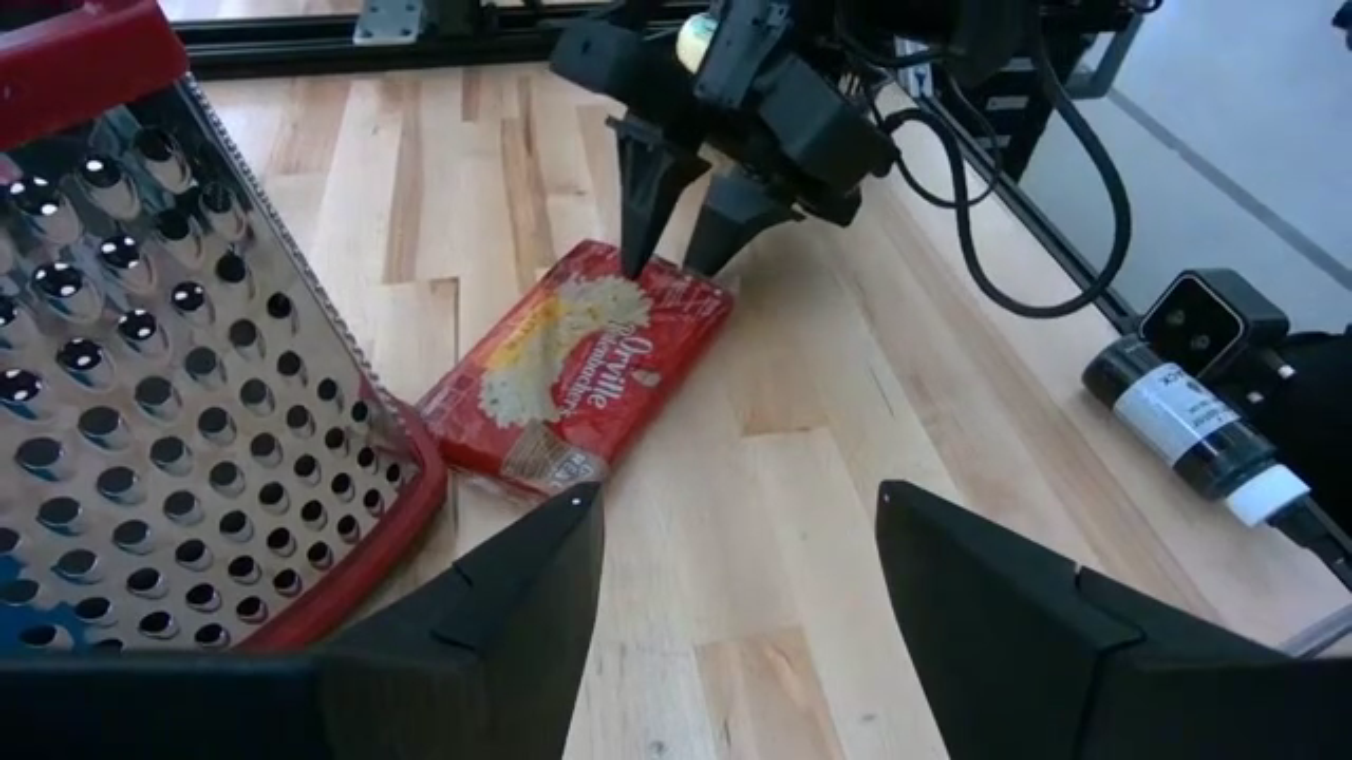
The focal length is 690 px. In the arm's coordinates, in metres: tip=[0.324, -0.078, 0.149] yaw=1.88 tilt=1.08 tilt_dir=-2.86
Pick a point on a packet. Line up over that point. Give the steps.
Packet: pixel (573, 368)
Spot straight below the gripper: below the picture
Error right in the picture ≈ -0.057 m
Error up in the picture ≈ 0.164 m
Picture right, in the arm's axes = (cos(yaw), sin(yaw)) = (cos(1.88), sin(1.88)) = (-0.304, 0.953)
Picture up, in the arm's axes = (-sin(yaw), cos(yaw)) = (-0.953, -0.304)
Move = error right × picture right + error up × picture up = -0.057 × (-0.304, 0.953) + 0.164 × (-0.953, -0.304) = (-0.139, -0.104) m
Goal = tip + move = (0.324, -0.078) + (-0.139, -0.104) = (0.185, -0.182) m
Length of the move = √((-0.139)² + (-0.104)²) = 0.174 m
Lined up before the move (within 0.02 m)? 0.174 ≥ 0.02, so no
